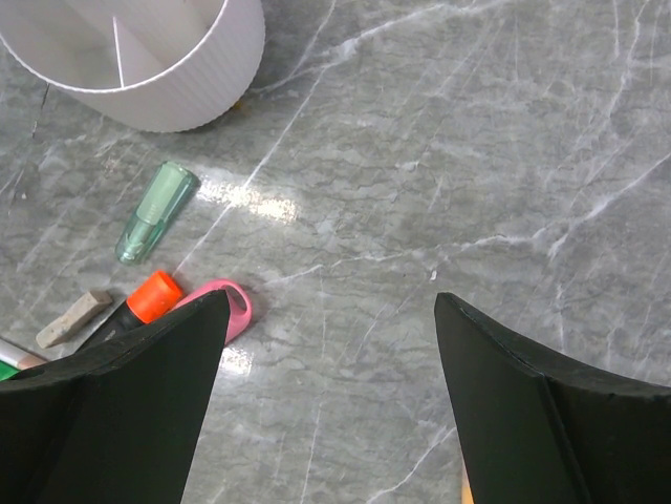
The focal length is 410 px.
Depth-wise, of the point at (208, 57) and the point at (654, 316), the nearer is the point at (208, 57).
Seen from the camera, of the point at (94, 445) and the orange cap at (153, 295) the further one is the orange cap at (153, 295).
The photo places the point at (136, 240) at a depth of 30.9 centimetres.
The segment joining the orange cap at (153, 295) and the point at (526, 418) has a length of 28.3 centimetres.
